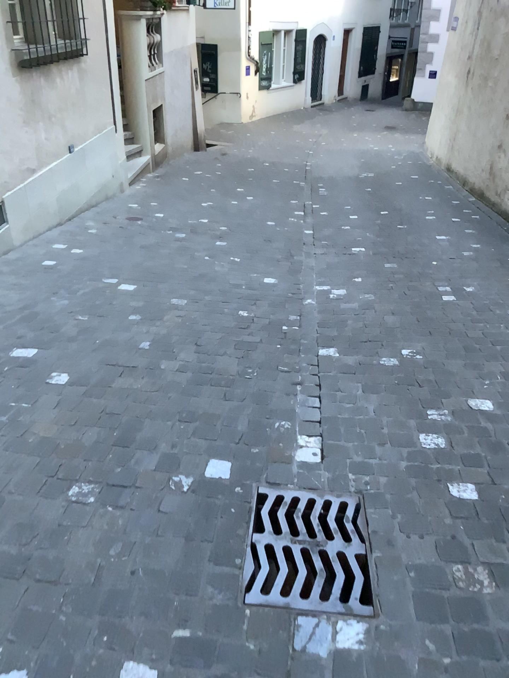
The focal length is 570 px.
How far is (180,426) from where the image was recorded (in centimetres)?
234

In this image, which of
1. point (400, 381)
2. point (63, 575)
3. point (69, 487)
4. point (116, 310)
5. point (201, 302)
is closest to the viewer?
point (63, 575)

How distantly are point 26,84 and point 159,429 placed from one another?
12.0 ft

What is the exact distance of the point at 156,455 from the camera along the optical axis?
214cm

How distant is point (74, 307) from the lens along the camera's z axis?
350cm

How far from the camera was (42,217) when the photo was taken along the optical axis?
4.95 meters

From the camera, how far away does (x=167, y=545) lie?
1.73m

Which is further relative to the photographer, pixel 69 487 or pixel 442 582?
pixel 69 487

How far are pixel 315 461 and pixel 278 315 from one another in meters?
1.55

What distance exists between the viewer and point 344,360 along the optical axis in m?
3.02

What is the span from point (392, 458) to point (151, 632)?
1.12 m

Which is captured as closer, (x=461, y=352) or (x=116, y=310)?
(x=461, y=352)

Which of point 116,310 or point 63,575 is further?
point 116,310

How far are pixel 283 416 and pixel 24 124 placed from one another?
3.59 m

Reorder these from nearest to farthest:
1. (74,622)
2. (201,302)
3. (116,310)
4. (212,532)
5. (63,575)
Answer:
1. (74,622)
2. (63,575)
3. (212,532)
4. (116,310)
5. (201,302)

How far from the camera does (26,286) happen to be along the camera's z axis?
3.83 m

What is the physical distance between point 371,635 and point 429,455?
0.87 meters

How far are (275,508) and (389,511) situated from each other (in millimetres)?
391

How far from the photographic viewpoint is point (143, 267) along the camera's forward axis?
14.2 feet

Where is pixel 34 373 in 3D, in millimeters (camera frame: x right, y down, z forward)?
(-1035, 198, 2680)

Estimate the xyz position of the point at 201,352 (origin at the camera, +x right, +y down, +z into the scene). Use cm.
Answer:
(-28, 11, 302)

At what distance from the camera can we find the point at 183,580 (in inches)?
63.8

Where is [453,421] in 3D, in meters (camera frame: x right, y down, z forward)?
(0.86, 0.38, 2.43)
